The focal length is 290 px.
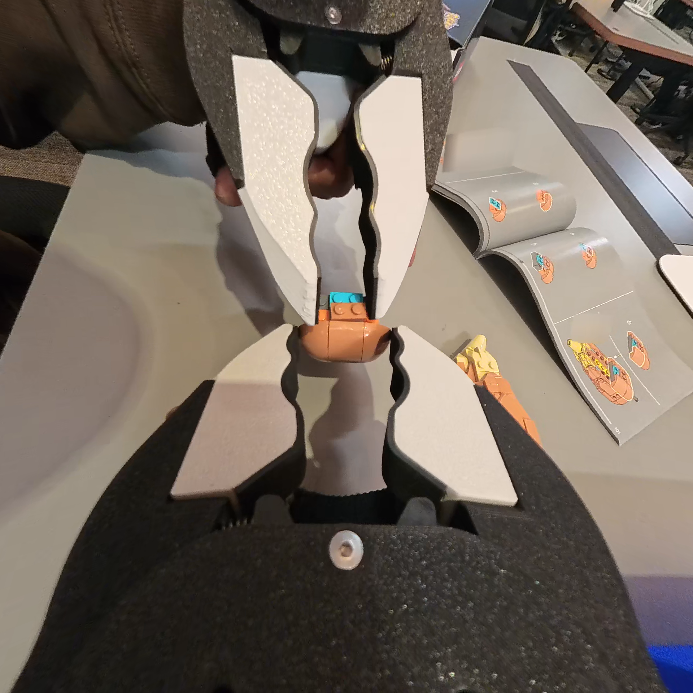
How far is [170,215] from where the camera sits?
222 mm

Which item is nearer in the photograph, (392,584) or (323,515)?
(392,584)

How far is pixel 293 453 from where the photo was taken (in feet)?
0.23

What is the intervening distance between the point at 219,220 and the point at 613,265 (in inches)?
13.78

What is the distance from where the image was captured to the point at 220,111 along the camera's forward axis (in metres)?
0.10

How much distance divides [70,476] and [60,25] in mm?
243

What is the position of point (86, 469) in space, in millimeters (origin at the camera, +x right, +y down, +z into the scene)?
(-128, 60, 143)

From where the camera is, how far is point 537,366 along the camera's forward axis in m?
0.23

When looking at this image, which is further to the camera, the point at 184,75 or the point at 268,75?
the point at 184,75

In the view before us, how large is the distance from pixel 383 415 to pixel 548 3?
247.6 centimetres

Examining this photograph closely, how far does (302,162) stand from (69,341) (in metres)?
0.17

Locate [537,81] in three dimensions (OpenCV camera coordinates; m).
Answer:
(0.334, -0.462, 0.508)

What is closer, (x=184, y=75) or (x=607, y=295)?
(x=184, y=75)

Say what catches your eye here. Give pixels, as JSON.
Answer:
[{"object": "larger model", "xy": [487, 382]}]

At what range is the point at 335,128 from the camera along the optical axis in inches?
5.19

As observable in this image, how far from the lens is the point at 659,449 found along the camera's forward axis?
8.47 inches

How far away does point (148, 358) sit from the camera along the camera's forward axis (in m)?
0.17

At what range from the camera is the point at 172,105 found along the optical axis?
0.19 meters
